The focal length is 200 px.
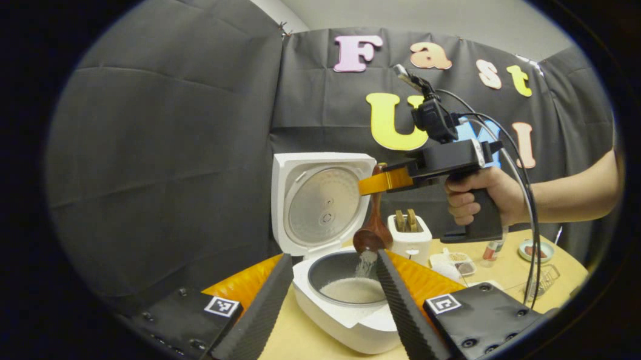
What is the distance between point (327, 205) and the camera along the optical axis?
0.433 metres

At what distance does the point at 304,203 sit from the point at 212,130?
59.0cm

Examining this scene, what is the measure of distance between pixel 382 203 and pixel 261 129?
775 millimetres

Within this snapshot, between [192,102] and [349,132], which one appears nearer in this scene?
[192,102]

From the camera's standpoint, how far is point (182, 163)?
23.12 inches

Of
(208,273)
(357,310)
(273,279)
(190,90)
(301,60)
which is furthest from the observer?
(301,60)

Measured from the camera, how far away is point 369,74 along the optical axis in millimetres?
898

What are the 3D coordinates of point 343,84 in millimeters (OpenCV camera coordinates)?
(121, -593, 936)

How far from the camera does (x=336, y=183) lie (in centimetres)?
41.9

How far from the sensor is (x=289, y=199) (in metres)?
0.359

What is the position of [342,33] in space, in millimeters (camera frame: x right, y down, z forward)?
(125, -1071, 901)

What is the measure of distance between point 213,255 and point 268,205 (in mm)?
454

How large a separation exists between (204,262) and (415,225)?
0.862 m

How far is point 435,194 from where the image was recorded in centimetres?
88.4

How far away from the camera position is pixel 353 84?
92.3 centimetres

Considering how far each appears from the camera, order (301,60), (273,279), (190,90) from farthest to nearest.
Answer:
(301,60) → (190,90) → (273,279)

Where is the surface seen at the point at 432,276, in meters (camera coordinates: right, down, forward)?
(0.068, 0.069, 0.091)

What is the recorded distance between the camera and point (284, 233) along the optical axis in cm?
37.7

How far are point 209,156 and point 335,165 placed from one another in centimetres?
58.7

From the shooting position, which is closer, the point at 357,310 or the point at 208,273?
the point at 357,310

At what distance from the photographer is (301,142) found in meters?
1.014

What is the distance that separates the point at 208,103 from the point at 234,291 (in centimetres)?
82.0
